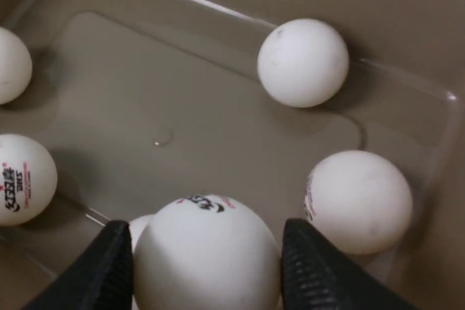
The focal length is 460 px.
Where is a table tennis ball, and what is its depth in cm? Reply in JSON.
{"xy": [7, 170], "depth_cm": 18.5}
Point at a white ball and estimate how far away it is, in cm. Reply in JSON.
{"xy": [303, 57], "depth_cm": 20.0}
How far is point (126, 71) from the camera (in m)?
0.243
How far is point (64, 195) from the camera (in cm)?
21.6
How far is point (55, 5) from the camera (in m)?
0.269
